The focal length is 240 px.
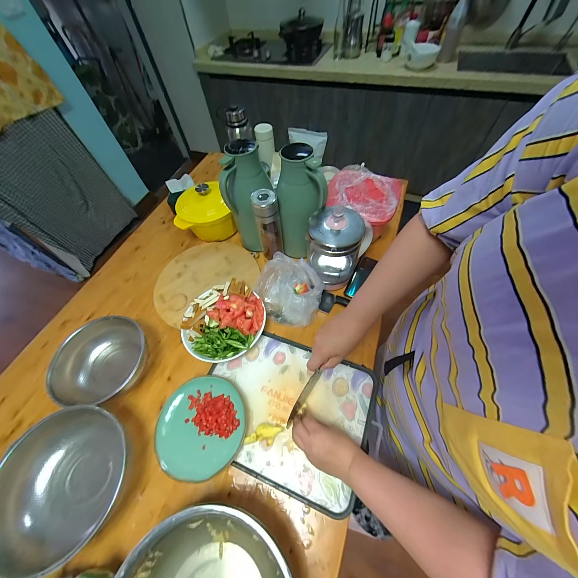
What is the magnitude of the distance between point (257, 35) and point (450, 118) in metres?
1.30

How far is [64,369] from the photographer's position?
565 mm

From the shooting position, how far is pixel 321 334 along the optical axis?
47.3 cm

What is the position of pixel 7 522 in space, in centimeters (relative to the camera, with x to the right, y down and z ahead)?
(-49.5, 41.0, 42.7)

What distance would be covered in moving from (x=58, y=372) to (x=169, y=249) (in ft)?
1.50

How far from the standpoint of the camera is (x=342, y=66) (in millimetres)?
1420

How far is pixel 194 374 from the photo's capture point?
61.4 centimetres

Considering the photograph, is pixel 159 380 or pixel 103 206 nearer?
pixel 159 380

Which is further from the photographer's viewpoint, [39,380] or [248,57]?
[248,57]

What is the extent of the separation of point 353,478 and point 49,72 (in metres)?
2.17

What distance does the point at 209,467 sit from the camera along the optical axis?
1.587 ft

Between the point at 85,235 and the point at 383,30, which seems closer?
the point at 383,30

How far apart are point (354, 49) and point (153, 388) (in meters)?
2.01

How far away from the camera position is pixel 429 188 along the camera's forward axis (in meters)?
1.83

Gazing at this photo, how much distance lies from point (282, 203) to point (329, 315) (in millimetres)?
331

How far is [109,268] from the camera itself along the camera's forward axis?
79.0 cm

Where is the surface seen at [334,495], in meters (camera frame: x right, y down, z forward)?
(0.087, 0.398, 0.467)

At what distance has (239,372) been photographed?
597 millimetres

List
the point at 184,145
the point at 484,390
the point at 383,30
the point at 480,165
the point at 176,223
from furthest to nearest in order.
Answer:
the point at 184,145 > the point at 383,30 > the point at 176,223 > the point at 480,165 > the point at 484,390

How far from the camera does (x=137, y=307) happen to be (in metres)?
0.71

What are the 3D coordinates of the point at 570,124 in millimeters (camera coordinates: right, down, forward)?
(226, -132, 195)

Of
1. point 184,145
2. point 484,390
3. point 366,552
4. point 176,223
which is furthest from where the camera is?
point 184,145

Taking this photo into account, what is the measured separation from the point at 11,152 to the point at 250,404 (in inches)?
67.62
